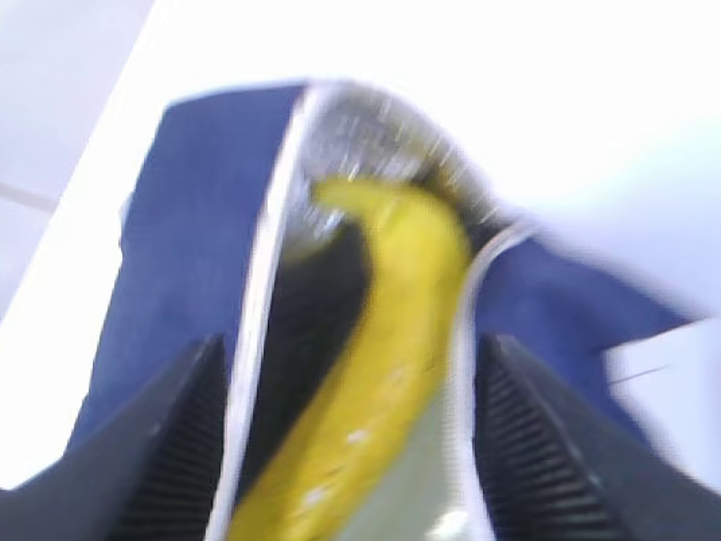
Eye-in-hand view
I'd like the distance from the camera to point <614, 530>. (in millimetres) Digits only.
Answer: 67
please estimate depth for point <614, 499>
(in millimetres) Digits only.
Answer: 72
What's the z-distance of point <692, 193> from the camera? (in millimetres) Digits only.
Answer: 238
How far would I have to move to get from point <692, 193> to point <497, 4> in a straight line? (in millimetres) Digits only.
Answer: 127
